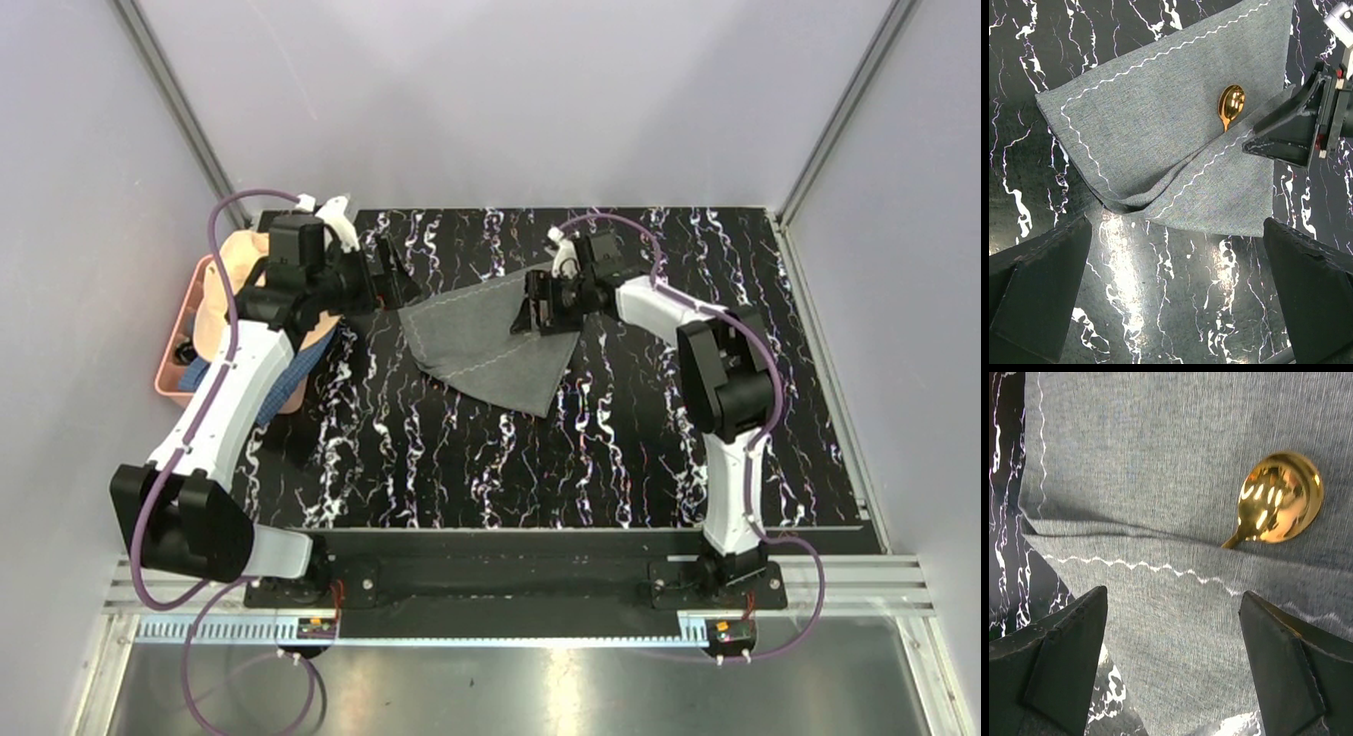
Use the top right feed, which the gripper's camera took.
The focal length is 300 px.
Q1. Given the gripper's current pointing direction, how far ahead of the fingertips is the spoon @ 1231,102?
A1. 0.279 m

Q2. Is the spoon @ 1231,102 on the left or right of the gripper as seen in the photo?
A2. right

